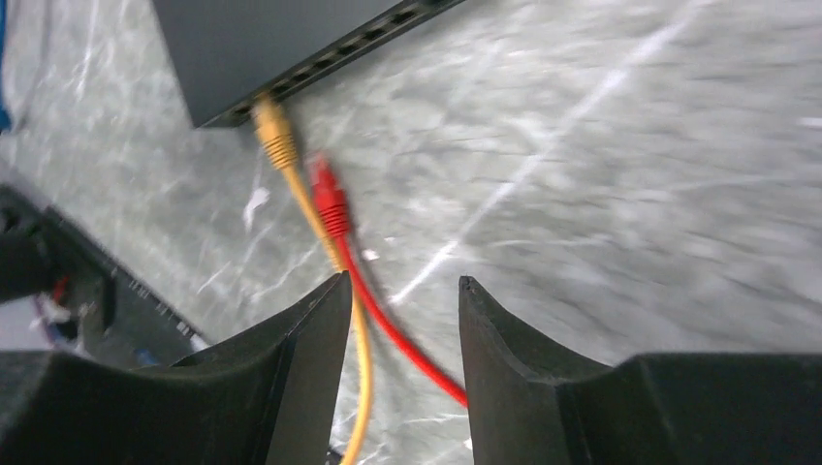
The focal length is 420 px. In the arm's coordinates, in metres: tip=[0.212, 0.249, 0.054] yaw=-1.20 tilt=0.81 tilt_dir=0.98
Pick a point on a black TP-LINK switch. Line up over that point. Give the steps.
Black TP-LINK switch: at (252, 47)
Going straight down, the gripper lands at: (457, 253)
Offset right in the picture ≈ -0.089 m
Offset up in the picture ≈ 0.089 m
Picture right, in the arm's axes = (cos(yaw), sin(yaw)) = (cos(-1.20), sin(-1.20)) = (0.362, -0.932)
Picture up, in the arm's axes = (-sin(yaw), cos(yaw)) = (0.932, 0.362)
Move = offset right × picture right + offset up × picture up = -0.089 × (0.362, -0.932) + 0.089 × (0.932, 0.362) = (0.051, 0.115) m
Goal = tip + move = (0.212, 0.249) + (0.051, 0.115) = (0.263, 0.364) m
Length of the move = √(0.051² + 0.115²) = 0.126 m
Lined up before the move (within 0.02 m)? 0.126 ≥ 0.02, so no
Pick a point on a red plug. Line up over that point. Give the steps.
Red plug: at (330, 196)
Going straight down, the gripper lands at: (457, 253)
Offset right in the picture ≈ -0.064 m
Offset up in the picture ≈ 0.022 m
Picture right, in the arm's axes = (cos(yaw), sin(yaw)) = (cos(-1.20), sin(-1.20)) = (0.362, -0.932)
Picture up, in the arm's axes = (-sin(yaw), cos(yaw)) = (0.932, 0.362)
Move = offset right × picture right + offset up × picture up = -0.064 × (0.362, -0.932) + 0.022 × (0.932, 0.362) = (-0.003, 0.068) m
Goal = tip + move = (0.212, 0.249) + (-0.003, 0.068) = (0.209, 0.317) m
Length of the move = √((-0.003)² + 0.068²) = 0.068 m
Lined up before the move (within 0.02 m)? 0.068 ≥ 0.02, so no
